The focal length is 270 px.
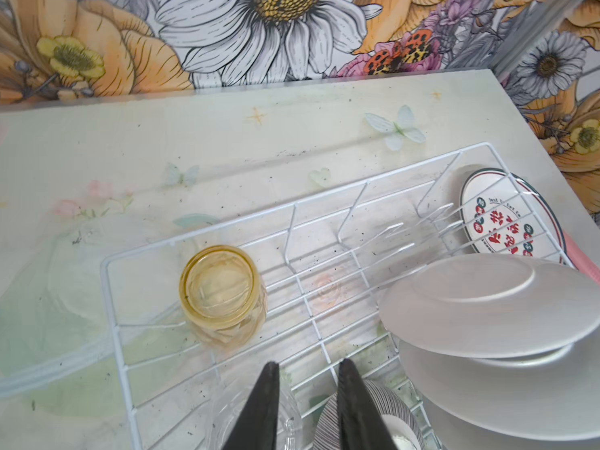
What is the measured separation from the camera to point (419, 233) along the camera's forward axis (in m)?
0.412

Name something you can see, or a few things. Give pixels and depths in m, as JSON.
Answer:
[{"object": "yellow tumbler", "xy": [222, 291], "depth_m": 0.220}]

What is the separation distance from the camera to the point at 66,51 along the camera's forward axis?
0.344 metres

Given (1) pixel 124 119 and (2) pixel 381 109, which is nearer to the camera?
(1) pixel 124 119

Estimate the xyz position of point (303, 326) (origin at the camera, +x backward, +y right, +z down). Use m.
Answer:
(-0.331, 0.004, 0.115)

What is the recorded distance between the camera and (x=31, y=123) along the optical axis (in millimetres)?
352

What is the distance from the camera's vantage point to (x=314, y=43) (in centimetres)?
44.3

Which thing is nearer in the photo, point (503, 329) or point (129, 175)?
point (503, 329)

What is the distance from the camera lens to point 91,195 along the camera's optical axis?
1.102 feet

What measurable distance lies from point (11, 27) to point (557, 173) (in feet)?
2.885

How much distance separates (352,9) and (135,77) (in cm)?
33.6

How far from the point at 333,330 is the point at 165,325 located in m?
0.191

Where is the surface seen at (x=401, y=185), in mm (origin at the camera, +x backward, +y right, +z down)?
(-440, 167, -61)

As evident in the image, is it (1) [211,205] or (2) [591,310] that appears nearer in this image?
(2) [591,310]

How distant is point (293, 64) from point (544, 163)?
1.758 feet

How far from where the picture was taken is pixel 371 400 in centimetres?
7.5

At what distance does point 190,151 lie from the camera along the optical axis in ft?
1.260

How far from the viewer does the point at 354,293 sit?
0.358 m
